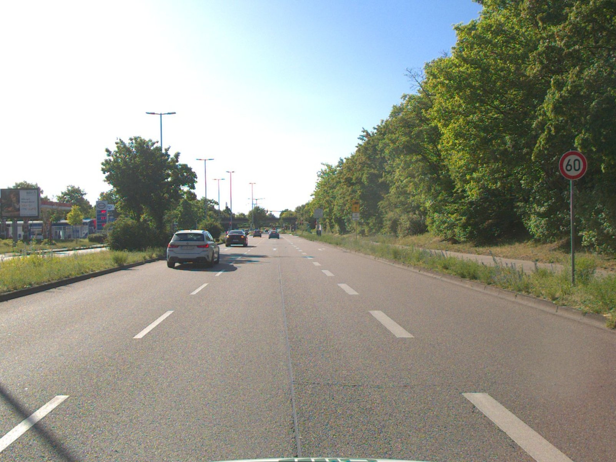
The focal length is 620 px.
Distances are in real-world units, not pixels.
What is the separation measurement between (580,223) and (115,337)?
687 inches

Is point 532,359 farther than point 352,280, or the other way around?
point 352,280

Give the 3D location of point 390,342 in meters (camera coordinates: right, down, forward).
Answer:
(1.14, 1.47, 8.67)

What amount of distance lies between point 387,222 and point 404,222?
434cm

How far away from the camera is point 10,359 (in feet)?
24.1

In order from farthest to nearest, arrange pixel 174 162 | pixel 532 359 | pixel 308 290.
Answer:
pixel 174 162, pixel 308 290, pixel 532 359

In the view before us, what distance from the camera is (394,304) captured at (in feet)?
42.5

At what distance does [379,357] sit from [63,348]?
4010 mm

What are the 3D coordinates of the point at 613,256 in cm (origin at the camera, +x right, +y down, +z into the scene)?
(946, 74, 1946)

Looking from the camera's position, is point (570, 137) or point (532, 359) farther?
point (570, 137)

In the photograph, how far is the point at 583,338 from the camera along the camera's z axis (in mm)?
8915

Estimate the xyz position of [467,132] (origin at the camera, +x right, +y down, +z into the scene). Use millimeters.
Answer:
(5505, -3235, 21558)

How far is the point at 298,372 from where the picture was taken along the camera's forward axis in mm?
6880

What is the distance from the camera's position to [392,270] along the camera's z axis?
77.5 ft

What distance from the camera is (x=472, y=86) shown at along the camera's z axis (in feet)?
69.4

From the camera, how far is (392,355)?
775 cm

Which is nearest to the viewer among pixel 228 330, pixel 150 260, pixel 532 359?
pixel 532 359

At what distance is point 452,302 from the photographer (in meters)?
13.4

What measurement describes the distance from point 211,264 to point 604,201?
13.9m

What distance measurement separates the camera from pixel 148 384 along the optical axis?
6.28 metres

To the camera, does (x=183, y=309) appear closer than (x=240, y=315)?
No

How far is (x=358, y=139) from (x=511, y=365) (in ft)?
210

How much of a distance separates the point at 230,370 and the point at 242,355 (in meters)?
0.77
